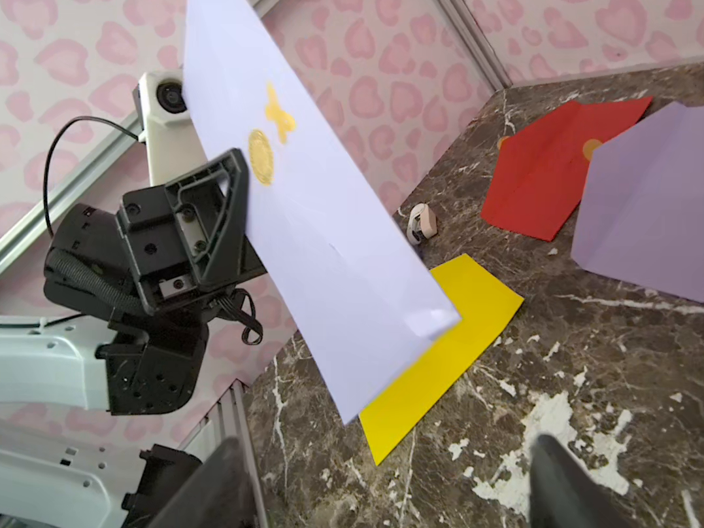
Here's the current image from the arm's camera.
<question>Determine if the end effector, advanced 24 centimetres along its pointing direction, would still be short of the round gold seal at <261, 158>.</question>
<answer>no</answer>
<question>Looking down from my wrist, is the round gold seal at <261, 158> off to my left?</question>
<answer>yes</answer>
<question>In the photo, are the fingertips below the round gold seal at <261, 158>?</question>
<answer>yes</answer>
